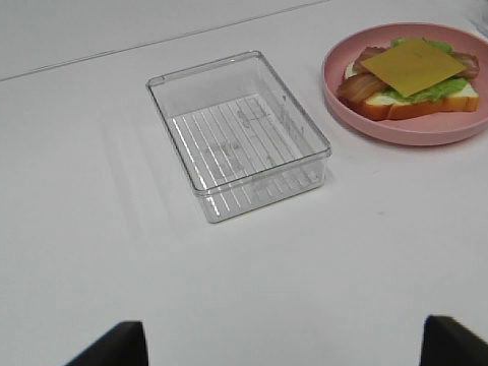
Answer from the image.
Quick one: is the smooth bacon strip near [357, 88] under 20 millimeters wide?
No
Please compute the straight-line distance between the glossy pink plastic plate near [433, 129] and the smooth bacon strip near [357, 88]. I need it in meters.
Estimated: 0.093 meters.
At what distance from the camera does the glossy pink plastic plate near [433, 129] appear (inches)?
Its depth is about 21.2 inches.
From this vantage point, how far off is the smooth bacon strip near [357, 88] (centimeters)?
55.2 centimeters.
